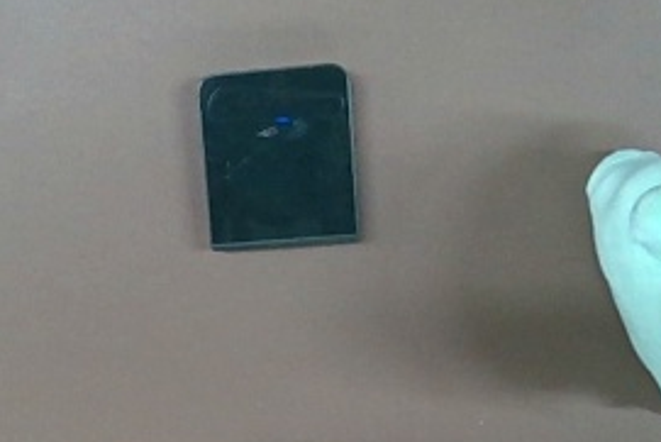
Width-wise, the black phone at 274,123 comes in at 7.1 cm.
